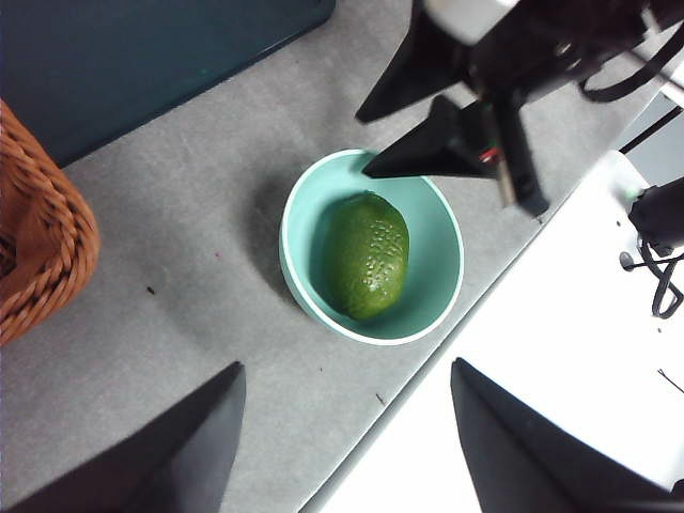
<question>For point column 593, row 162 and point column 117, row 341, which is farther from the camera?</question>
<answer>point column 593, row 162</answer>
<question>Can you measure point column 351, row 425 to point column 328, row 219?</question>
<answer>13.5cm</answer>
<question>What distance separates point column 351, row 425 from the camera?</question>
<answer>31.0cm</answer>
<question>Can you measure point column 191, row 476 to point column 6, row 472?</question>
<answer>20.7cm</answer>
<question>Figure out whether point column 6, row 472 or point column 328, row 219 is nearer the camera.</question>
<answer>point column 6, row 472</answer>
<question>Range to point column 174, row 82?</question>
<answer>31.9cm</answer>
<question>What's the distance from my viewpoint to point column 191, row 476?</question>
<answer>8.9cm</answer>
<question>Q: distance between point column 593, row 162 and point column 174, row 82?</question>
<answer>39.1cm</answer>
